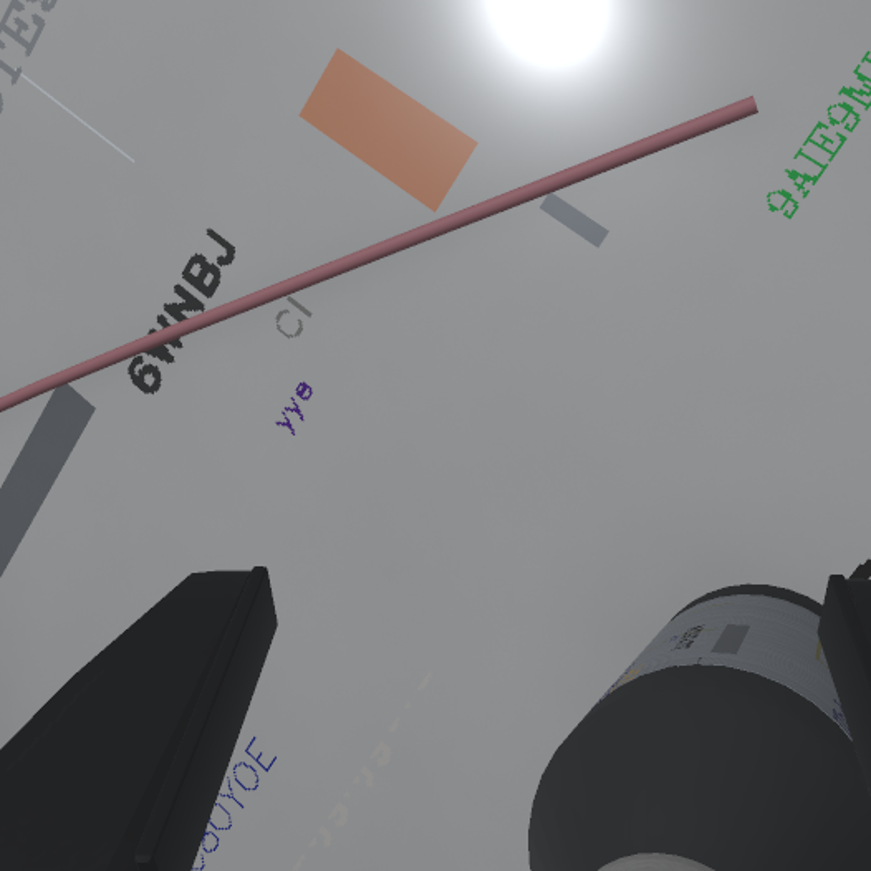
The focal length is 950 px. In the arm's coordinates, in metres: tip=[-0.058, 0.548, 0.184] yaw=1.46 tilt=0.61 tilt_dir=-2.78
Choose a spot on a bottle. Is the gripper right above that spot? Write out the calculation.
Bottle: pixel (714, 754)
Going straight down, the gripper lands at: (723, 491)
Error right in the picture ≈ 0.013 m
Error up in the picture ≈ -0.030 m
Picture right, in the arm's axes = (cos(yaw), sin(yaw)) = (cos(1.46), sin(1.46)) = (0.111, 0.994)
Picture up, in the arm's axes = (-sin(yaw), cos(yaw)) = (-0.994, 0.111)
Move = error right × picture right + error up × picture up = 0.013 × (0.111, 0.994) + (-0.030) × (-0.994, 0.111) = (0.031, 0.010) m
New position = tip + move = (-0.058, 0.548) + (0.031, 0.010) = (-0.027, 0.558) m
Distance to move = √(0.031² + 0.010²) = 0.033 m
Lined up (within 0.02 m)? 0.033 ≥ 0.02, so no
